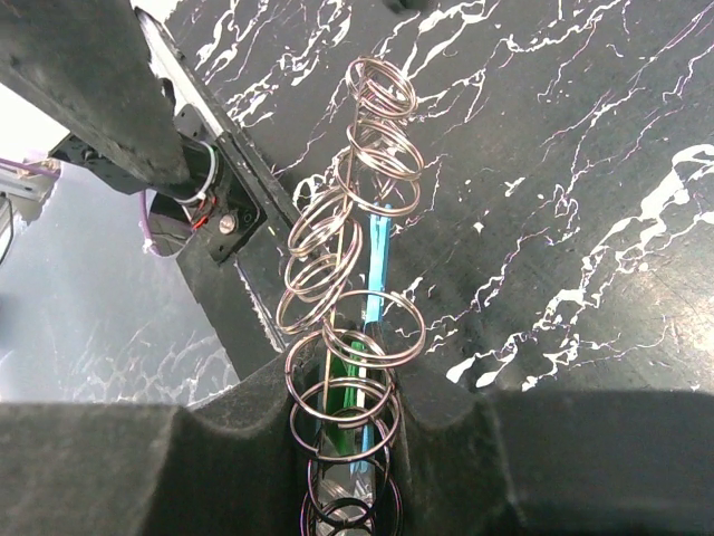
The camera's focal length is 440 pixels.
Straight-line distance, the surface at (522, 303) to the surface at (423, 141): 14.2cm.
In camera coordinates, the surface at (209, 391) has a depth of 39.6cm.
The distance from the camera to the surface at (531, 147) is 28.7cm.
